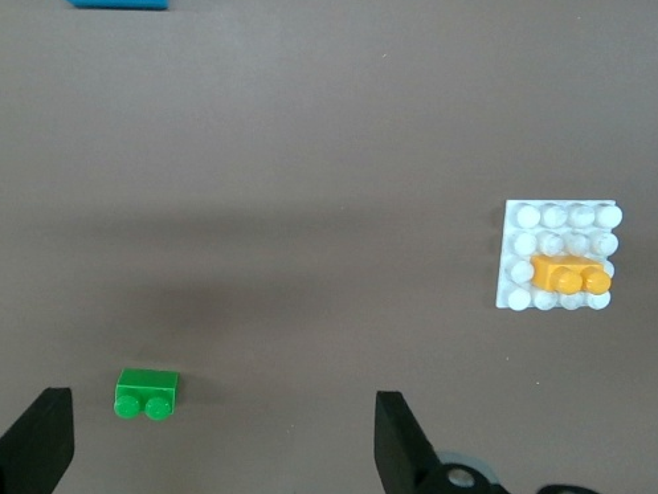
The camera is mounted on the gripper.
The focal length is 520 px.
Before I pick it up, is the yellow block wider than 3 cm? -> yes
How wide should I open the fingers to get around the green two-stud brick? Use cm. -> 6.3
